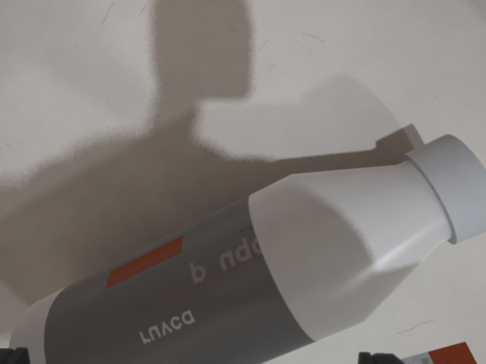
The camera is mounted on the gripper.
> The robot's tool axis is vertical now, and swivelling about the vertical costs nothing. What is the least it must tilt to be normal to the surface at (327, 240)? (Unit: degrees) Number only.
33
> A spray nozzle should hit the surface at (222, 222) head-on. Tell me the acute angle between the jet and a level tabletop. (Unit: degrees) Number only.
18
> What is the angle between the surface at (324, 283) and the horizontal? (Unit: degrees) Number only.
5
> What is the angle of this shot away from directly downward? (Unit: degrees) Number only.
15
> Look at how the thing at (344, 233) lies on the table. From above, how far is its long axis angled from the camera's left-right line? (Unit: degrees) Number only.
29
